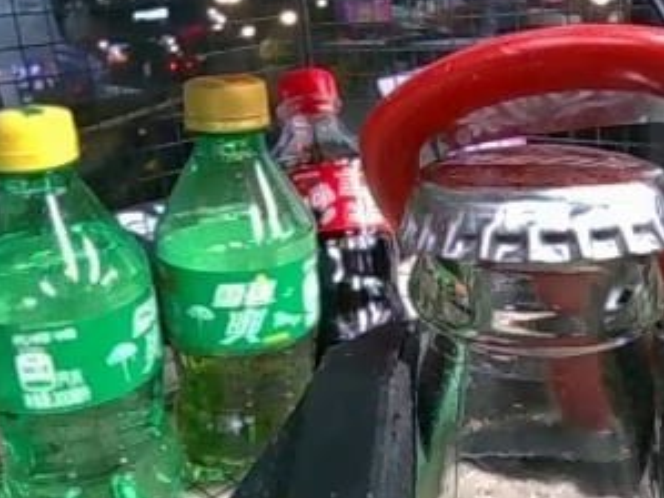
[request] Find the distance between the point at (176,327) and the camera.
[reply] It's about 34.7 cm away.
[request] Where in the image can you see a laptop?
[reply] I can't spot any laptop.
[request] Roughly how far is the point at (620,363) from the metal crown cap at (540,207) in the actual scene?
[reply] It comes to 1.9 cm.
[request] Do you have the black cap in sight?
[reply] No.
[request] Between the point at (507,490) and the point at (594,101), how far is it?
[reply] About 4.4 cm.
